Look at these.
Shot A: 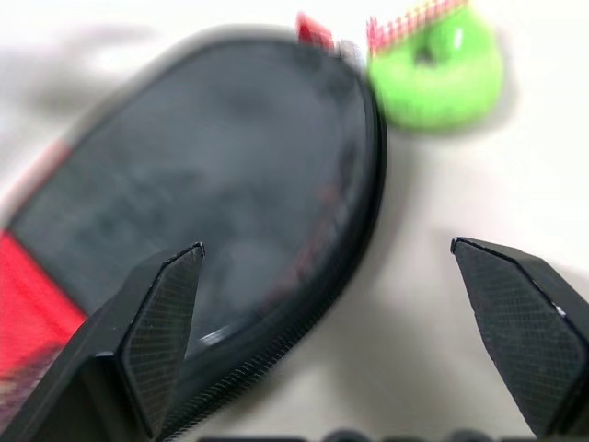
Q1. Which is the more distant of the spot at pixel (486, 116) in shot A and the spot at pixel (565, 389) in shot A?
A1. the spot at pixel (486, 116) in shot A

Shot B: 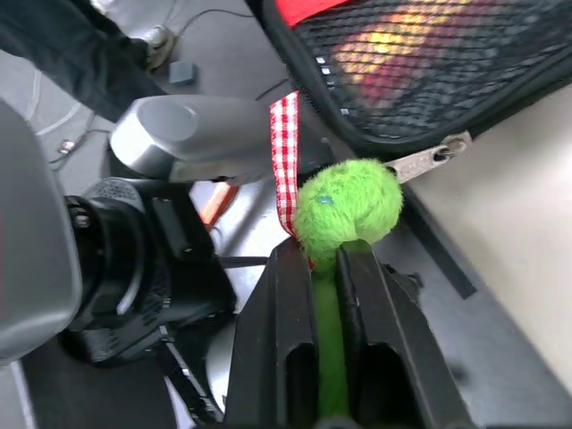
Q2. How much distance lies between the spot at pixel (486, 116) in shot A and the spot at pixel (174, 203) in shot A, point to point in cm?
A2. approx. 13.7 cm

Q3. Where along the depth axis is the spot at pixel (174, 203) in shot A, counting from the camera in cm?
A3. approx. 16.1 cm

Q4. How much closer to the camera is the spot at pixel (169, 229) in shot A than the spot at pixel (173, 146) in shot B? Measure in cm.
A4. 14.8 cm

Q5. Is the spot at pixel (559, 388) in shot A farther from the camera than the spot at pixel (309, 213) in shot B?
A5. no

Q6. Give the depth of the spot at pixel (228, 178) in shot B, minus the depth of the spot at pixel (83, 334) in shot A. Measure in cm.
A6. 33.3 cm

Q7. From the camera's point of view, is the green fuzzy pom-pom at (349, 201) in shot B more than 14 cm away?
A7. no

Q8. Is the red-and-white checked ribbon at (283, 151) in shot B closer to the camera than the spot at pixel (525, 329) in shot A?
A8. no

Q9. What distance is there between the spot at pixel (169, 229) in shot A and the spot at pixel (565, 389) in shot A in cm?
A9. approx. 13.7 cm

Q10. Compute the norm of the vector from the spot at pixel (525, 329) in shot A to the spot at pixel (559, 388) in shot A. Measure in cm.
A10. approx. 1.2 cm

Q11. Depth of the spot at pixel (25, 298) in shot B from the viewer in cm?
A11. approx. 12.3 cm

